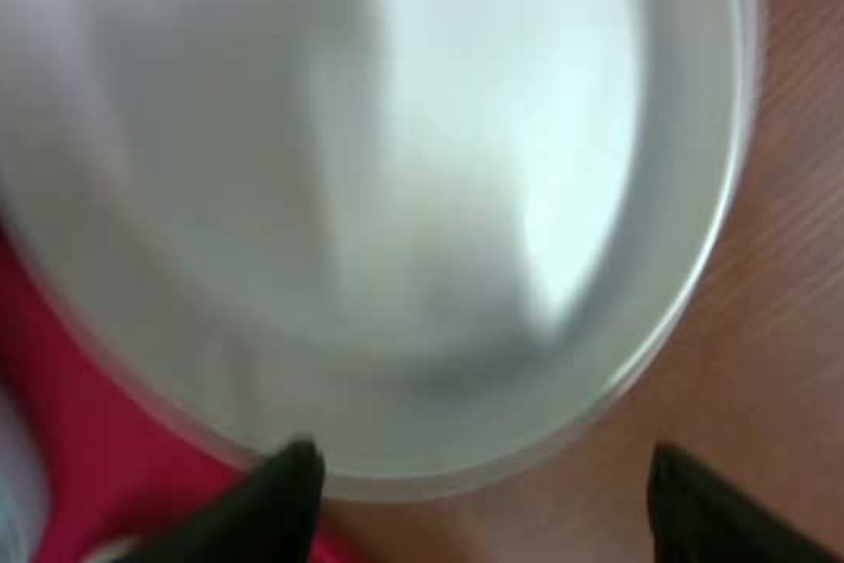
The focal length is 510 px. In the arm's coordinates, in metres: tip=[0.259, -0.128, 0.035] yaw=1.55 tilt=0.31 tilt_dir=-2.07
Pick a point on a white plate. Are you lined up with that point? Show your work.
White plate: at (420, 437)
Where the gripper would land: (529, 358)
Gap right in the image ≈ -0.033 m
Gap up in the image ≈ -0.031 m
Image right, in the arm's axes = (cos(yaw), sin(yaw)) = (cos(1.55), sin(1.55)) = (0.021, 1.000)
Image up, in the arm's axes = (-sin(yaw), cos(yaw)) = (-1.000, 0.021)
Move = gap right × image right + gap up × image up = -0.033 × (0.021, 1.000) + (-0.031) × (-1.000, 0.021) = (0.030, -0.034) m
Goal = tip + move = (0.259, -0.128) + (0.030, -0.034) = (0.289, -0.162) m
Distance to move = √(0.030² + (-0.034)²) = 0.045 m
Lined up (within 0.02 m)? 0.045 ≥ 0.02, so no
